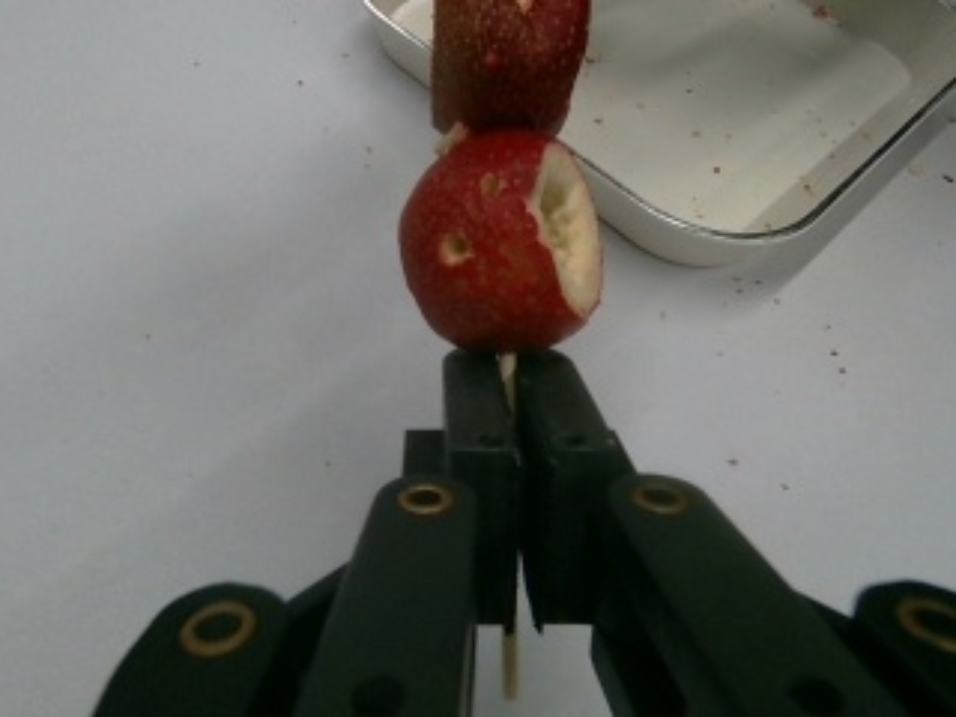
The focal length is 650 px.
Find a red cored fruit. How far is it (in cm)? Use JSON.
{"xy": [497, 225], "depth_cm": 7.8}
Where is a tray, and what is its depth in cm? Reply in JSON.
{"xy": [757, 109], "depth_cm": 19.5}
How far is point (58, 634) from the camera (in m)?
0.11
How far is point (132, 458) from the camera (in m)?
0.13
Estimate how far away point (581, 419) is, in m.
0.08
